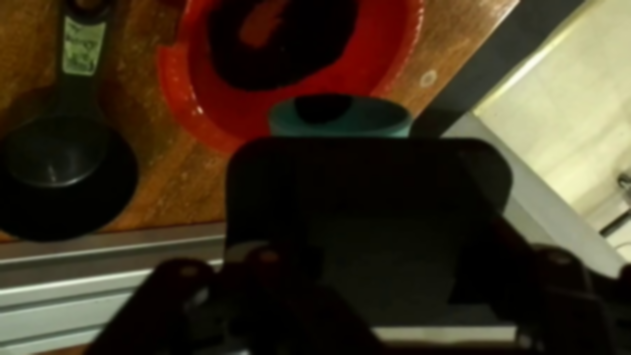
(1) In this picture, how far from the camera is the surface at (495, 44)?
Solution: 164.0 centimetres
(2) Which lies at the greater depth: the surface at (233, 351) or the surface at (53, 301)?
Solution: the surface at (53, 301)
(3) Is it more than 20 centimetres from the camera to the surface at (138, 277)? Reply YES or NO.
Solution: YES
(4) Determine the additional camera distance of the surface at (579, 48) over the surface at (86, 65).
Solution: 159.8 centimetres
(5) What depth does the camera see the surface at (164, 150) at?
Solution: 33.2 centimetres
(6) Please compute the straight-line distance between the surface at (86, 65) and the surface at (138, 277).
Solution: 17.1 centimetres
